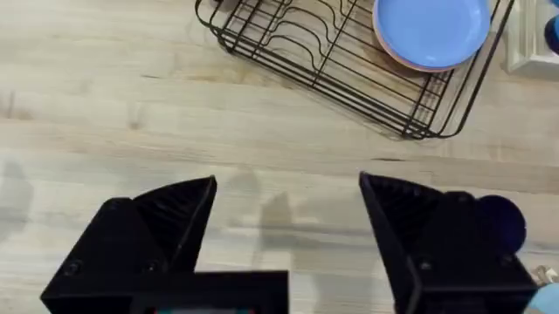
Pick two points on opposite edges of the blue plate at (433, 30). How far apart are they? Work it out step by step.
Physical size ≈ 16.2 cm
Edges: (380, 34), (487, 34)
Size in the image = 487 - 380 = 107 px
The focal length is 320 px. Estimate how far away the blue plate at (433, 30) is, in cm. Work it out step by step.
Distance from the camera = focal length * physical size / size in the image = 320 * 16.2 / 107 = 48.4 cm
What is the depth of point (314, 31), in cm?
54.4
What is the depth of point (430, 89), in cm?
52.8
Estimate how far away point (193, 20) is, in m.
0.543
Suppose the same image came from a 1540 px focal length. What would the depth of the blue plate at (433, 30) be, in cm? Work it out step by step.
Distance from the camera = focal length * physical size / size in the image = 1540 * 16.2 / 107 = 233.2 cm
